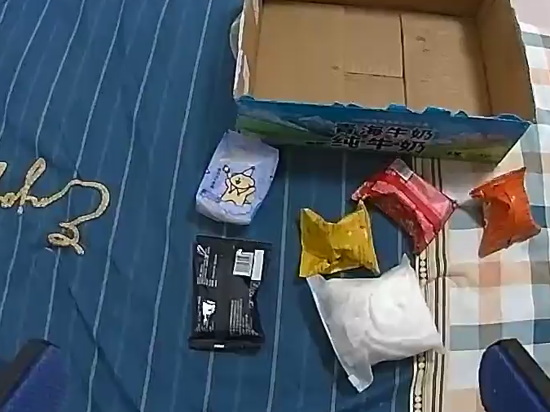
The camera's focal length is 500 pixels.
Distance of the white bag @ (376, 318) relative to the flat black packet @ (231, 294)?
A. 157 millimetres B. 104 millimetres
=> A
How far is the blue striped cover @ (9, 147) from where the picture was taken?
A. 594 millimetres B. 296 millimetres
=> A
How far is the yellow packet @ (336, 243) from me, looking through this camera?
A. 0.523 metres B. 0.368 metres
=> A
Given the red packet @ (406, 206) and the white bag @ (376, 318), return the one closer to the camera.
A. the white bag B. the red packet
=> A
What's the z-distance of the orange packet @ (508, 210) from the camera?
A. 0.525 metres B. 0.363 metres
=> A
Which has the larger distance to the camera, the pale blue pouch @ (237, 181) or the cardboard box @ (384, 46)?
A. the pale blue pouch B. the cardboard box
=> B
